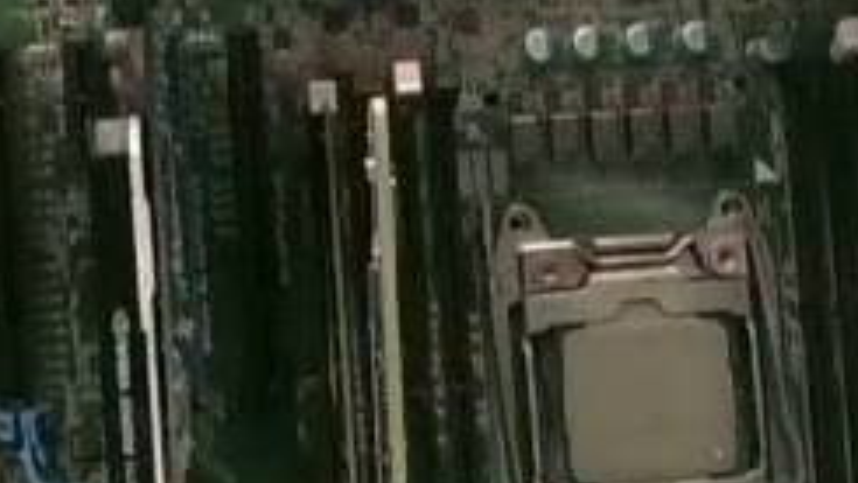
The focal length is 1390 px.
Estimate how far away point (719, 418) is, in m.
0.350
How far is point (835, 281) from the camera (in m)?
0.362
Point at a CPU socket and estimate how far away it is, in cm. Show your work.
Pixel: (649, 449)
Edge pixels: (502, 409), (781, 381)
Size in pixels = sqrt((781 - 502)**2 + (409 - 381)**2) = 280 px
Real size ~ 7.3 cm
Depth = focal length * real size / size in pixels = 1390 * 7.3 / 280 = 36.2 cm
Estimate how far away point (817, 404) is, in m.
0.358
